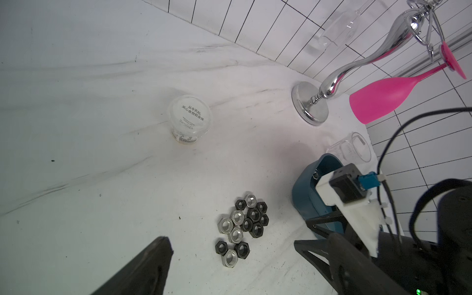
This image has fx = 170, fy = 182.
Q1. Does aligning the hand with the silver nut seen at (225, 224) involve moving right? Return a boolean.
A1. False

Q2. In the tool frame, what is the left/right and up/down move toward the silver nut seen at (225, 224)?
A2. Move 0.033 metres left and 0.156 metres down.

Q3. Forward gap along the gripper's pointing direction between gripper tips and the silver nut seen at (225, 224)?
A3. Something like 0.141 metres.

